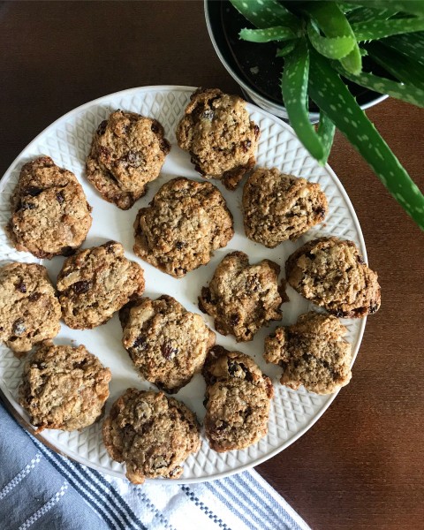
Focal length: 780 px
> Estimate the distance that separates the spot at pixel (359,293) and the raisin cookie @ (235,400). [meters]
0.115 m
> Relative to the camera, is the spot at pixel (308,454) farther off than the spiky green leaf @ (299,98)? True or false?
true
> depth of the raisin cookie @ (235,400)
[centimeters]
54.9 cm
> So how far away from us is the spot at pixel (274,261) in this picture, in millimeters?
575 mm
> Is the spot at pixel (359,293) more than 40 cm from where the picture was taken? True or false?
true
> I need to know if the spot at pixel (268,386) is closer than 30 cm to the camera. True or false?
false
